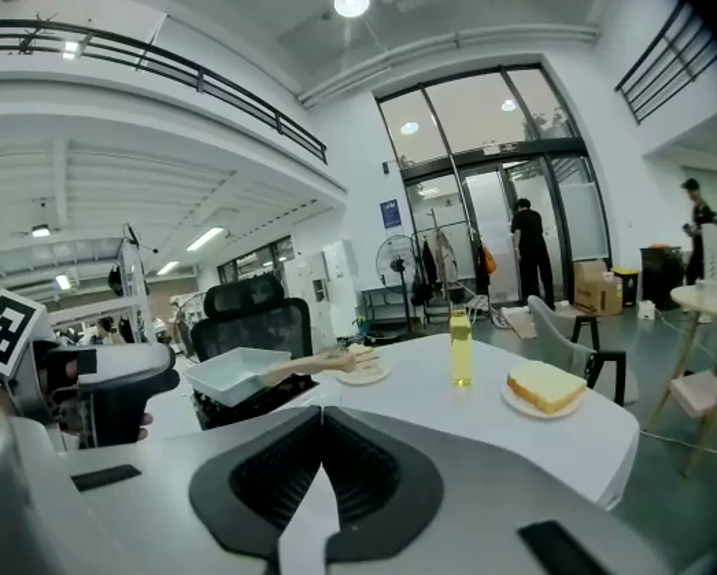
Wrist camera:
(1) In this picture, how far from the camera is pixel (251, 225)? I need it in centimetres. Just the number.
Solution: 414.1
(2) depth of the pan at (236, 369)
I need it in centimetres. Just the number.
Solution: 42.4
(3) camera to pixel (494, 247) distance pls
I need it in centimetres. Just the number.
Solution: 320.6
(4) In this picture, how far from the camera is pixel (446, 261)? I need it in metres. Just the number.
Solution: 3.076
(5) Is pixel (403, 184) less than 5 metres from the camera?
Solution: Yes
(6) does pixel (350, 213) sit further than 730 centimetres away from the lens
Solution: No
